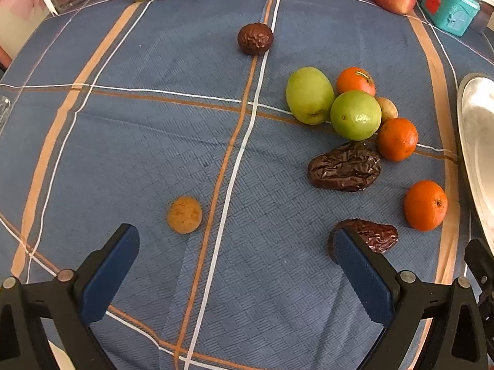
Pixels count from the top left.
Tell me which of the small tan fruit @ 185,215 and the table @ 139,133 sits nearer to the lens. The small tan fruit
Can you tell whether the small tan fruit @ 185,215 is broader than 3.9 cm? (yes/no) No
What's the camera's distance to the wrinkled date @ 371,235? 12.3 cm
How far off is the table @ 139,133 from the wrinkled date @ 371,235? 20.2 cm
